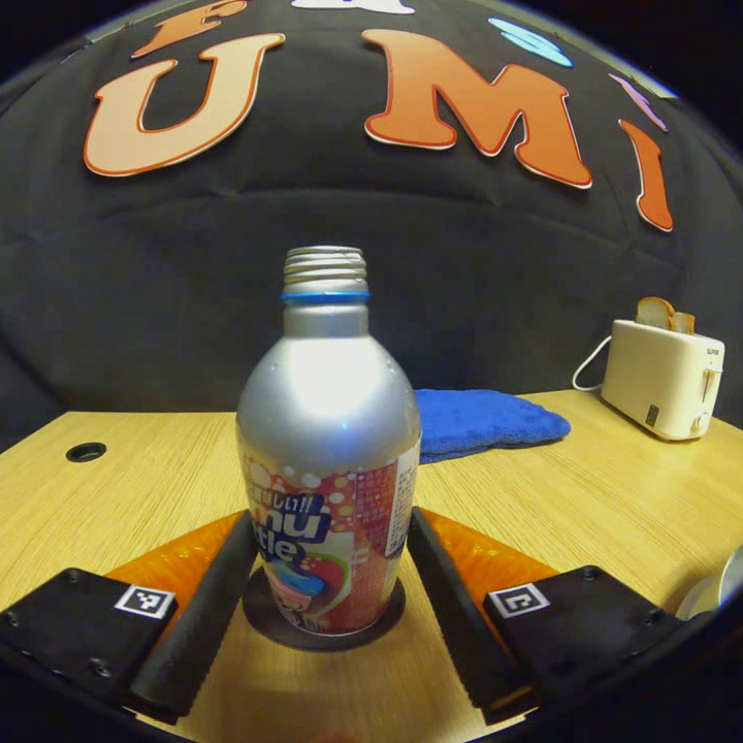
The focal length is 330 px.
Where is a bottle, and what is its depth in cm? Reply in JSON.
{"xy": [328, 426], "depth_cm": 8.4}
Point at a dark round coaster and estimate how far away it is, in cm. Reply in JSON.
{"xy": [264, 615], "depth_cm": 12.4}
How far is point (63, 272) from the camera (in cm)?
30.1
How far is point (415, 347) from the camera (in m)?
0.410
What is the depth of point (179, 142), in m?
0.262
